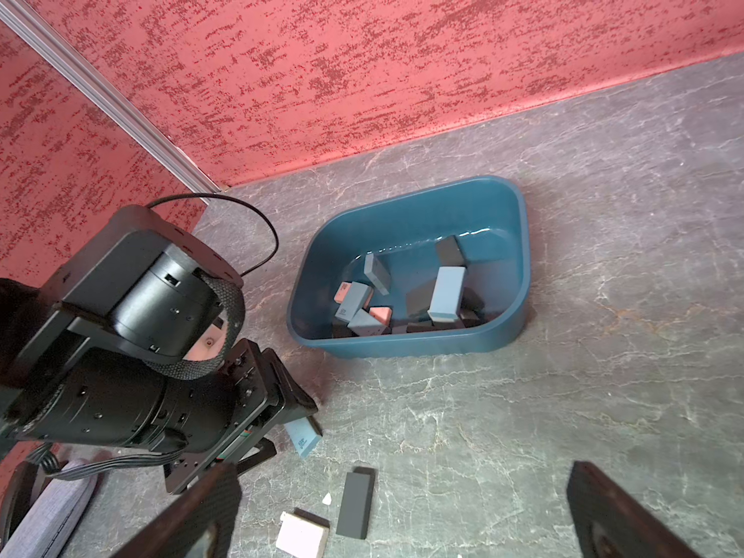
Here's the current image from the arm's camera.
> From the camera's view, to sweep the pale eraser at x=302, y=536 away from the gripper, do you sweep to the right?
No
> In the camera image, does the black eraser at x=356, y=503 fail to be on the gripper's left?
No
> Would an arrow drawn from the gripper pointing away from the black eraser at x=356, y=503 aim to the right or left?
Right
